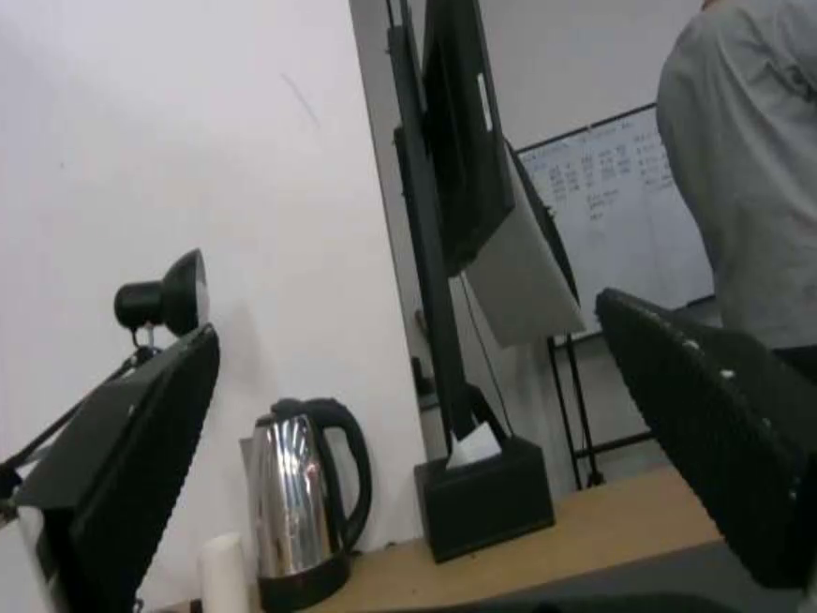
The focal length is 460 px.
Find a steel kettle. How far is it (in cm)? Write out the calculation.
Position in the image: (306, 536)
Edge pixels: (250, 507), (371, 500)
Size in the image = sqrt((371 - 250)**2 + (507 - 500)**2) = 121 px
Physical size ~ 19.7 cm
Depth = focal length * physical size / size in the image = 460 * 19.7 / 121 = 74.9 cm
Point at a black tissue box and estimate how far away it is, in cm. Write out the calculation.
Position in the image: (490, 501)
Edge pixels: (422, 516), (546, 479)
Size in the image = sqrt((546 - 422)**2 + (516 - 479)**2) = 129 px
Physical size ~ 20.5 cm
Depth = focal length * physical size / size in the image = 460 * 20.5 / 129 = 73.1 cm
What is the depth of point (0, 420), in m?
0.886
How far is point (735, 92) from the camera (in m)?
1.051
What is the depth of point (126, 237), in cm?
89.6
